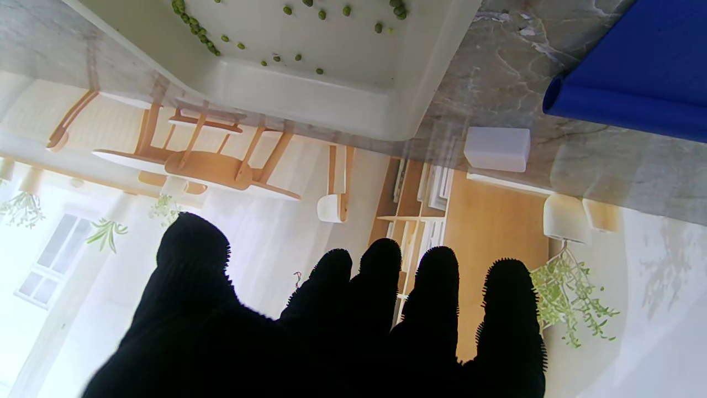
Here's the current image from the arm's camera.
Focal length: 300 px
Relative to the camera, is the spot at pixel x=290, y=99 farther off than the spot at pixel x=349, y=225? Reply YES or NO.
NO
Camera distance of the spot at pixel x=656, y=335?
429 mm
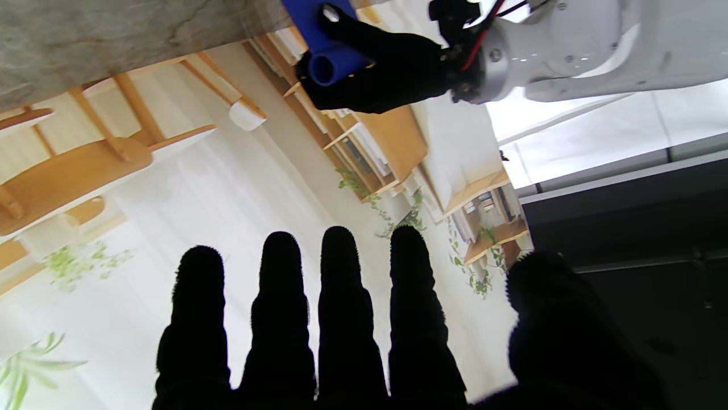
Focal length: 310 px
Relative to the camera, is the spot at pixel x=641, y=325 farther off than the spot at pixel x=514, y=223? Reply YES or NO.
YES
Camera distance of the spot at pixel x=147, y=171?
394 mm
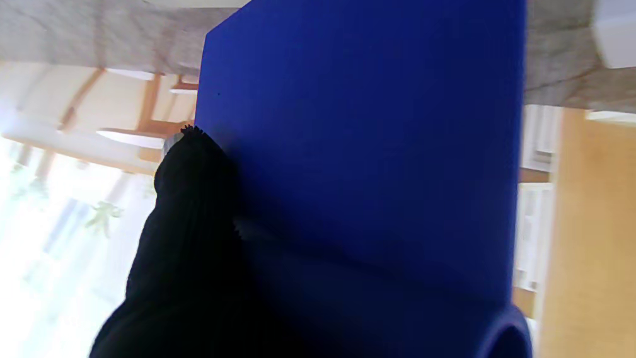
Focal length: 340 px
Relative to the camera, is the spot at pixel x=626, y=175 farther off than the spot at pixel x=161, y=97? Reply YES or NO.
NO
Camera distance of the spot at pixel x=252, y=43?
110 mm
